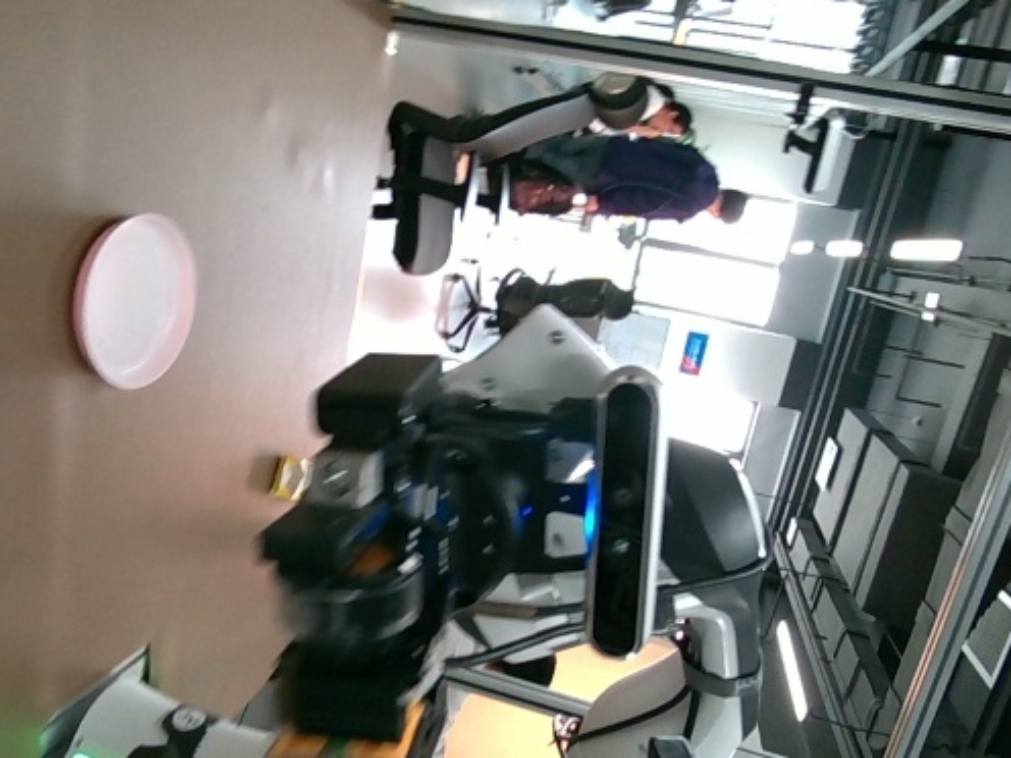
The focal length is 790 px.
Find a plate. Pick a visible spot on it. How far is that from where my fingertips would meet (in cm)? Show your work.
Where the fingertips would meet: pixel (419, 755), depth ~ 16.4 cm
Plate: pixel (133, 296), depth ~ 84.8 cm
Ahead = object depth - fingertip depth = 84.8 - 16.4 = 68.4 cm
Right of the fingertips ~ -35.1 cm
Down from the fingertips ~ -23.6 cm
Total distance = sqrt(ahead**2 + right**2 + down**2) = sqrt(68.4**2 + (-35.1)**2 + (-23.6)**2) = 80.4 cm
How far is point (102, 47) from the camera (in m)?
0.732
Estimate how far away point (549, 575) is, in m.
0.354
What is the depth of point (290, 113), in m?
1.104
